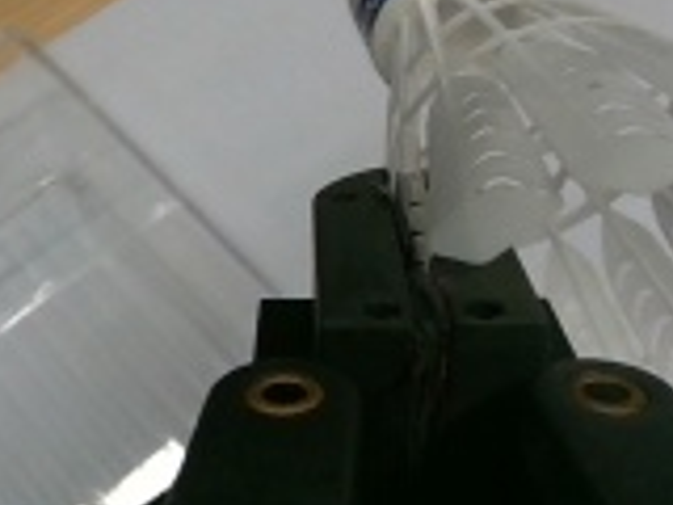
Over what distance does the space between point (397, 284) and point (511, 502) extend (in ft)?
0.08

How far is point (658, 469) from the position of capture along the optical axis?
6.7cm

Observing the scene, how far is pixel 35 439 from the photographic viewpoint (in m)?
0.30

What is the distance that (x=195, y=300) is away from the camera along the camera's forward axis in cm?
32.2

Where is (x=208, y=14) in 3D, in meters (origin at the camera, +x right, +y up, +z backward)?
(-0.056, 0.103, -0.391)

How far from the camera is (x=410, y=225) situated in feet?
0.34

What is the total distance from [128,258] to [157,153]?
48mm

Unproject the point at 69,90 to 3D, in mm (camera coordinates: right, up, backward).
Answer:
(-110, 67, -370)

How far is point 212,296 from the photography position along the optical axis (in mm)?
323

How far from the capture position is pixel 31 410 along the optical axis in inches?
11.91

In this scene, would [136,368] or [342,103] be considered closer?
[136,368]

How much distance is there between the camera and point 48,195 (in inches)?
13.55

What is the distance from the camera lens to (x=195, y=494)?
63mm

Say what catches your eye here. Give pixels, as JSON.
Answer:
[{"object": "white shuttlecock", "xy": [590, 157]}]

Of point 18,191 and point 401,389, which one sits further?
point 18,191

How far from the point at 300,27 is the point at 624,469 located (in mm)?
341

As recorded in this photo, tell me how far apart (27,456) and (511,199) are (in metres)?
0.24

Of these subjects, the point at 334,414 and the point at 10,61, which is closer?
the point at 334,414
